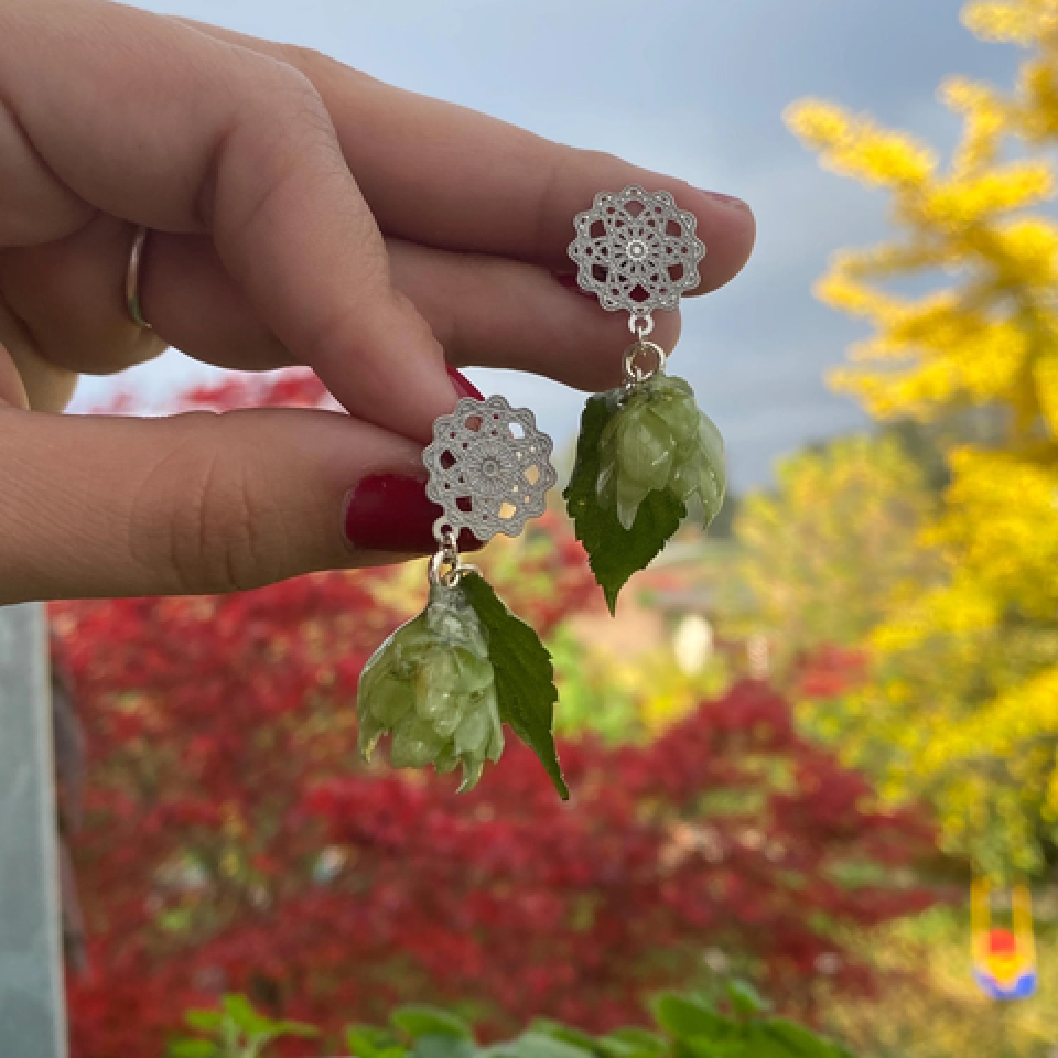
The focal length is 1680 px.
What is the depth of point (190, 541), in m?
0.181
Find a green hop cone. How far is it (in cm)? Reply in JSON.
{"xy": [433, 691], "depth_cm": 17.6}
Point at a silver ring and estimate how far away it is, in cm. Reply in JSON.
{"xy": [135, 276], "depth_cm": 22.8}
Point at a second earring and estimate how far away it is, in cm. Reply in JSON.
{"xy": [653, 406], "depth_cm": 18.4}
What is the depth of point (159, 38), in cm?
19.5
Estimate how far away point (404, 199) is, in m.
0.220
